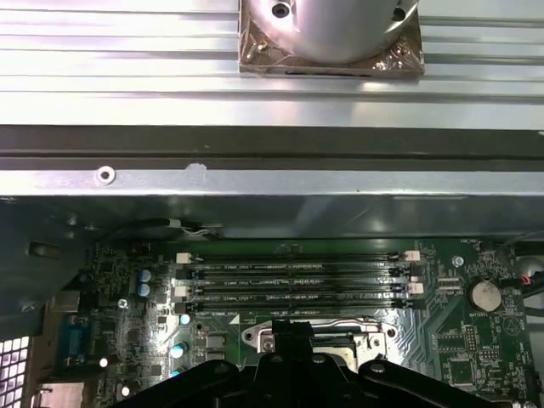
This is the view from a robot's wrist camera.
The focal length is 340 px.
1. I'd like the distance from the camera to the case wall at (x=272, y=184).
0.087 m.
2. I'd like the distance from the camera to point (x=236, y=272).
0.228 m.
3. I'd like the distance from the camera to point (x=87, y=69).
0.273 m.
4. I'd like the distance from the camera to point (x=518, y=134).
0.092 m.
